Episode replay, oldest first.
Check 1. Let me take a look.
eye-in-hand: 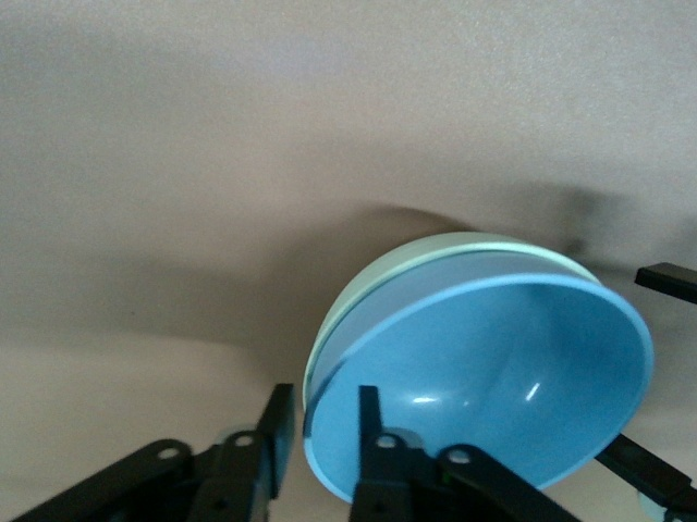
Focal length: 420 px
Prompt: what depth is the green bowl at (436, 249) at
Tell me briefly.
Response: Approximately 161 millimeters.

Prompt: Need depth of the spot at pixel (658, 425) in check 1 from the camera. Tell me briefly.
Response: About 269 millimeters from the camera.

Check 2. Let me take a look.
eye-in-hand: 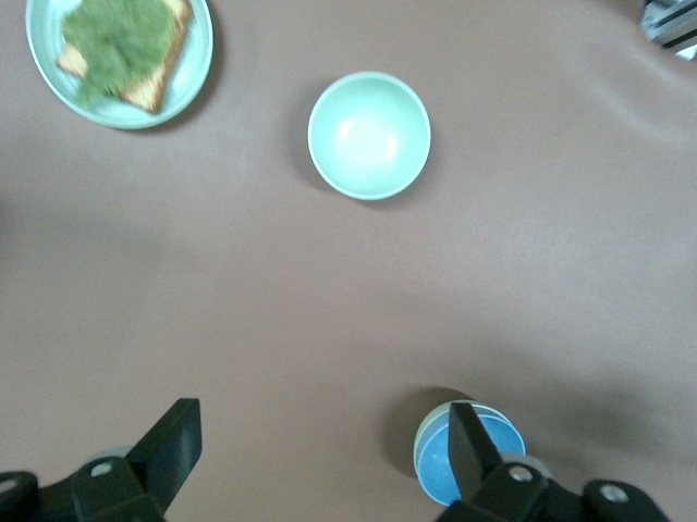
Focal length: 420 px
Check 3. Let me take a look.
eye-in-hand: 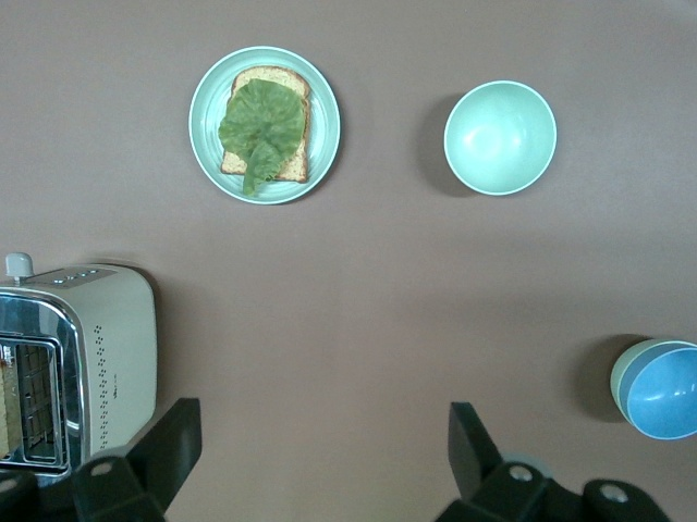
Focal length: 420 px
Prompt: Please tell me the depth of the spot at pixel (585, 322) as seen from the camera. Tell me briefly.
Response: Close to 597 millimeters.

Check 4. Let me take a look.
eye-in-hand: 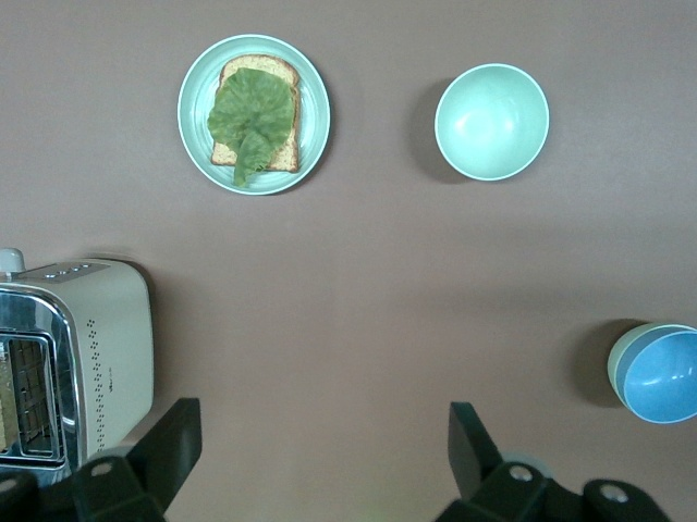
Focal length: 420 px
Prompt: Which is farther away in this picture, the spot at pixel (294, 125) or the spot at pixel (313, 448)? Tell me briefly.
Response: The spot at pixel (313, 448) is deeper.

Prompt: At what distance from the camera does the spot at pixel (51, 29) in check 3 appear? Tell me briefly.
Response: About 562 millimeters from the camera.

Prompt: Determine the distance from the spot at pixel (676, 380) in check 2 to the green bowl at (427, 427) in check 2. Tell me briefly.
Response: approx 368 millimeters

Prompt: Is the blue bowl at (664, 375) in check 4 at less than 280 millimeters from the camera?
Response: nope

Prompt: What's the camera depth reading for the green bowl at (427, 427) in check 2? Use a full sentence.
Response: The green bowl at (427, 427) in check 2 sits about 513 millimeters away.

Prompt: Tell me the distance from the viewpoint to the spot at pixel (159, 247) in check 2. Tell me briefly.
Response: Somewhere near 521 millimeters.

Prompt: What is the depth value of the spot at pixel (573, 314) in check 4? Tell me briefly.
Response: 595 millimeters from the camera.

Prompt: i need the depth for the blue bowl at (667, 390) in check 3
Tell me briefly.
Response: 587 millimeters.

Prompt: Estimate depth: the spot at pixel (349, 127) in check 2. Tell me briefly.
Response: 504 millimeters from the camera.

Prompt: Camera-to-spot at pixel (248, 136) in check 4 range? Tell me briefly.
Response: Close to 529 millimeters.

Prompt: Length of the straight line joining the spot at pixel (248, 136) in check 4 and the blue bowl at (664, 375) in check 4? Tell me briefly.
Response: Around 651 millimeters, point to point.

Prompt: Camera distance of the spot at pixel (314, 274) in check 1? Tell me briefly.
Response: The depth is 206 millimeters.

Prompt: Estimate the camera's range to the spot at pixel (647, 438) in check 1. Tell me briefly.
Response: Looks like 274 millimeters.

